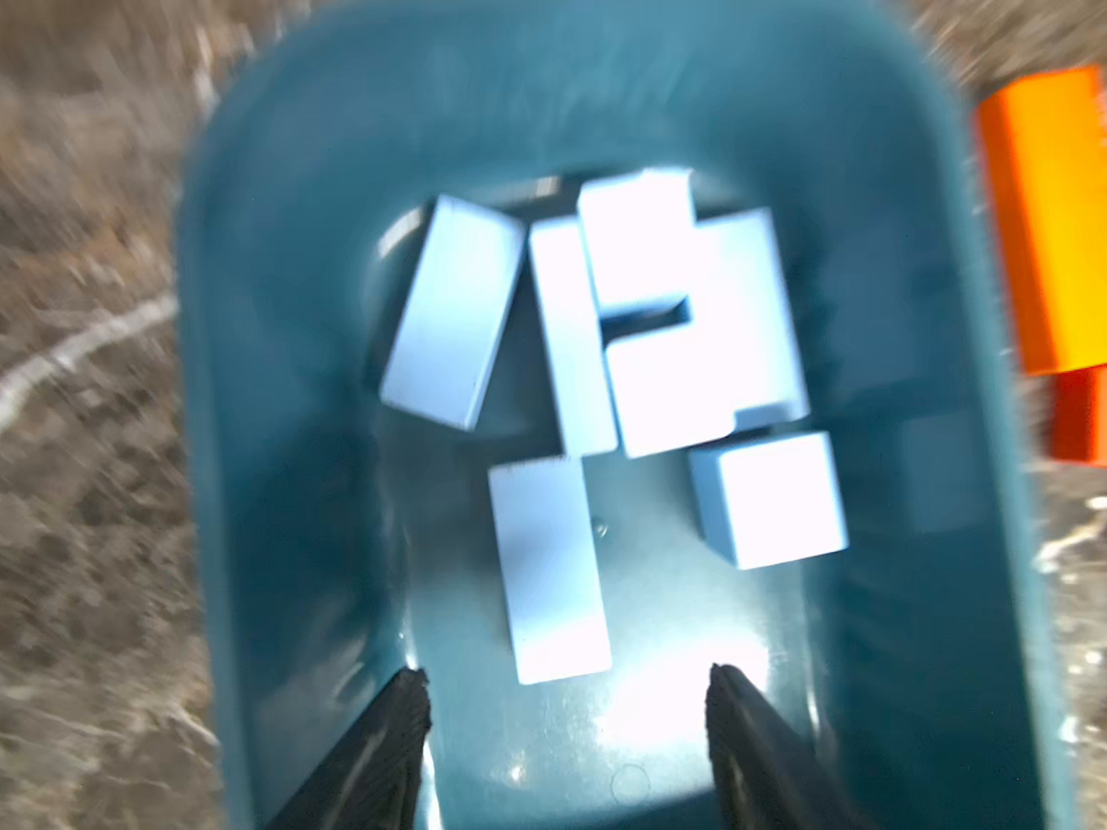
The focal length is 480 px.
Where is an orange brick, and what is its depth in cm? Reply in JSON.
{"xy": [1073, 262], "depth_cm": 15.3}
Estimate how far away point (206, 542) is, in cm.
9.3
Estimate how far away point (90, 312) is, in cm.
16.0
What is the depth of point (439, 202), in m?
0.146
